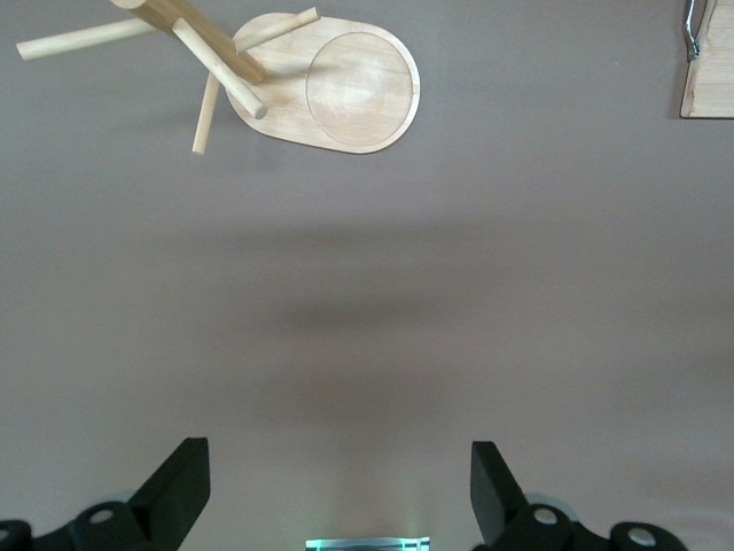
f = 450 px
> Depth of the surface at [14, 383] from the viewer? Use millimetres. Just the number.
589
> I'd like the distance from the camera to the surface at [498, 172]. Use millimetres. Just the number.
532
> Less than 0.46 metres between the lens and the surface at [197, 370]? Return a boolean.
false
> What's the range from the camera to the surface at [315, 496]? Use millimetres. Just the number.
662
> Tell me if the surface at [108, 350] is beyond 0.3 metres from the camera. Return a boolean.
true
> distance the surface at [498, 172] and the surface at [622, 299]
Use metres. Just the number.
0.243
